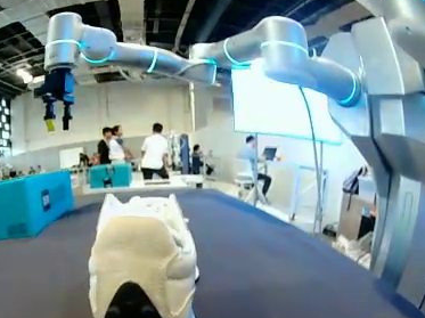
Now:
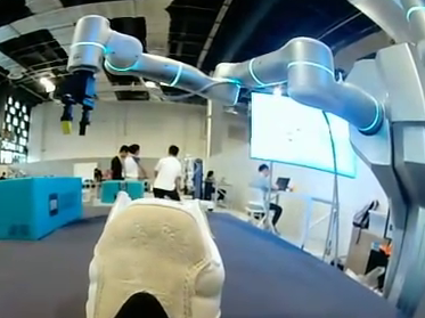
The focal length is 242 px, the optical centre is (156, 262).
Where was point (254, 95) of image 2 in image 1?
[233, 70]
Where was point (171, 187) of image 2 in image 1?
[159, 165]
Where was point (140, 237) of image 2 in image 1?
[123, 241]
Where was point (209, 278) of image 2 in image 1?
[178, 265]
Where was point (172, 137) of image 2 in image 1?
[156, 114]
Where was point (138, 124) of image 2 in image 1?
[120, 105]
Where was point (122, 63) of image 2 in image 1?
[98, 55]
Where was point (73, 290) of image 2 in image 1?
[76, 277]
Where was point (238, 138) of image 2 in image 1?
[223, 109]
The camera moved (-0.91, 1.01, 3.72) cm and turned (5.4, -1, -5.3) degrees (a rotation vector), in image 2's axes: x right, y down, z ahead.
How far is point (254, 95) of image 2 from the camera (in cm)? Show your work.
Same point in image 1: (233, 70)
Lens distortion: too large to triangulate
Depth ≈ 163.1 cm
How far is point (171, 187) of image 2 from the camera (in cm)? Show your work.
Same point in image 1: (159, 165)
Lens distortion: too large to triangulate
Depth ≈ 383.8 cm
